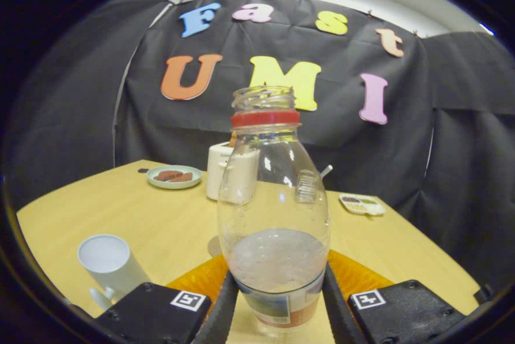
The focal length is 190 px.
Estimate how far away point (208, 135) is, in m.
0.787
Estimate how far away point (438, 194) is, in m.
0.708
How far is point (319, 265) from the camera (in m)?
0.094
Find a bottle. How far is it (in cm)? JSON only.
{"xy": [271, 197], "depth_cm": 8.3}
